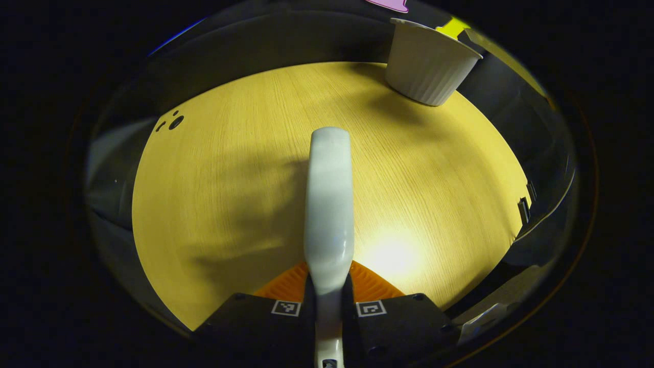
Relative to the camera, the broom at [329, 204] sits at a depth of 0.113 meters.
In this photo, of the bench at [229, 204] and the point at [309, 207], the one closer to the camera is the point at [309, 207].
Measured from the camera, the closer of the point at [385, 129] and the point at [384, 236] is the point at [384, 236].
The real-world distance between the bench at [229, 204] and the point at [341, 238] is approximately 0.175 meters.
